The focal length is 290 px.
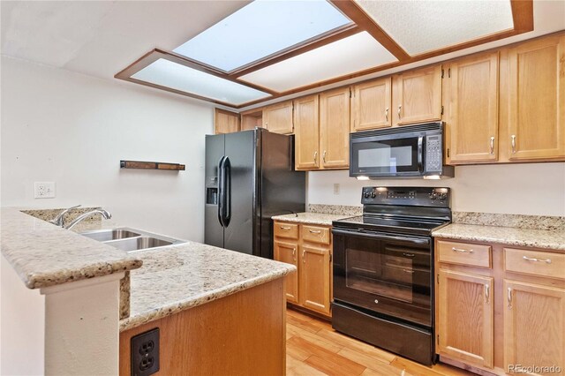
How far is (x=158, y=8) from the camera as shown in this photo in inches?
62.2

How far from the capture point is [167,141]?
3.12 metres

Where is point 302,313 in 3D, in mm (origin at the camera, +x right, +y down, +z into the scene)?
(191, 1208, 2805)

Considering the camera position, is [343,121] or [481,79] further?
[343,121]

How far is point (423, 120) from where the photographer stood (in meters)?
2.32

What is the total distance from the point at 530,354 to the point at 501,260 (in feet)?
1.76

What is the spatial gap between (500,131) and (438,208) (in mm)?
731

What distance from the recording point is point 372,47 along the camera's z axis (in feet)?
6.61

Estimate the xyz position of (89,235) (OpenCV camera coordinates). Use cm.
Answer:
(-125, 31, 190)

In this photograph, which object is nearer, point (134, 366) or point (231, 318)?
point (134, 366)

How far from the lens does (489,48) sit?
2014mm

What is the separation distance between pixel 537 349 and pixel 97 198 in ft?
11.0

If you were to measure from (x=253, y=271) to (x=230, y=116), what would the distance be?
304cm

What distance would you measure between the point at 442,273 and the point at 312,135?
1.71m

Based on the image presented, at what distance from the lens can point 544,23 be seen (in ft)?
5.63

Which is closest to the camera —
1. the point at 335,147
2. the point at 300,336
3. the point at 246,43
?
the point at 246,43

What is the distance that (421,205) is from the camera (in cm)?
251

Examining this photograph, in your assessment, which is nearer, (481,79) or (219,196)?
(481,79)

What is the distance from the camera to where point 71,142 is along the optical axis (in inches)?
97.0

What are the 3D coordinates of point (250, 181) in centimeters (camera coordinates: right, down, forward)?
(-31, -6, 285)

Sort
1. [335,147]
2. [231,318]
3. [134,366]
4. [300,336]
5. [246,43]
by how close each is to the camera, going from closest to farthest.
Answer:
[134,366], [231,318], [246,43], [300,336], [335,147]

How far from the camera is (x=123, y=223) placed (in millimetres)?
2756

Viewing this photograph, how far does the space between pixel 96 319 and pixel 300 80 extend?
2.51 meters
